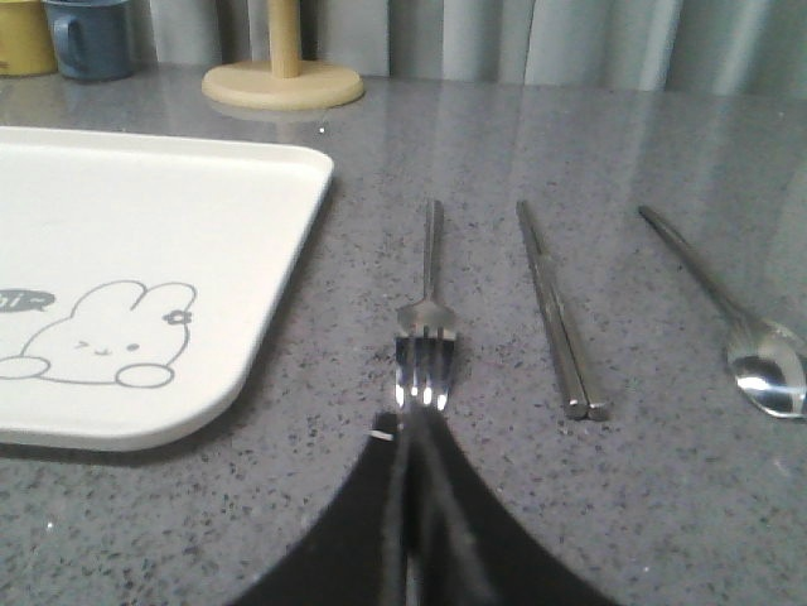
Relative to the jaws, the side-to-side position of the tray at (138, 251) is 13 centimetres to the left.
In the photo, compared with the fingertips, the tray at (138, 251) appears higher.
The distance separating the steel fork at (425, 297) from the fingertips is 17 centimetres.
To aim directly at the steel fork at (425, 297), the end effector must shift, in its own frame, down.
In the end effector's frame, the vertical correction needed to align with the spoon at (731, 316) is 4 centimetres down.
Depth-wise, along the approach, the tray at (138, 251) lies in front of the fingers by 20 centimetres.
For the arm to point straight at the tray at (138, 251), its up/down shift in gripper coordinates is 2 centimetres down.
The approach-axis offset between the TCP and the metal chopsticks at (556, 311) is 16 centimetres.
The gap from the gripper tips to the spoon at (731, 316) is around 22 centimetres.
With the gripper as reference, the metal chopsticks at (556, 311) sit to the right.
